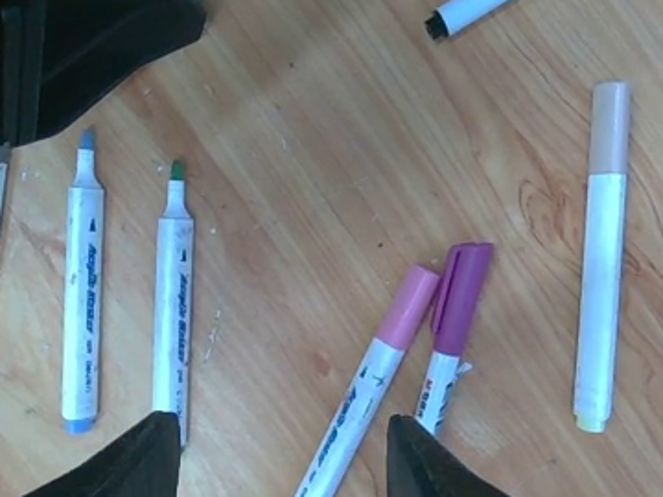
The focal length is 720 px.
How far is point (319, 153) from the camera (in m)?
0.26
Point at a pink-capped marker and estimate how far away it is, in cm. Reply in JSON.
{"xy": [404, 317], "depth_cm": 25.6}
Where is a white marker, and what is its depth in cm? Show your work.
Pixel: (614, 96)
Edge pixels: (591, 431), (614, 81)
Size in pixels = sqrt((614 - 591)^2 + (431 - 81)^2) = 351 px
True size: about 12.3 cm
Distance = focal length * true size / size in pixels = 720 * 12.3 / 351 = 25.2 cm
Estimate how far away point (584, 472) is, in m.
0.28
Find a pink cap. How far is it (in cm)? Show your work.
Pixel: (420, 280)
Edge pixels: (390, 345), (428, 269)
Size in pixels = sqrt((428 - 390)^2 + (345 - 269)^2) = 85 px
True size: about 3.0 cm
Distance = focal length * true size / size in pixels = 720 * 3.0 / 85 = 25.4 cm
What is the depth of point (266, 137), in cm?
25.7
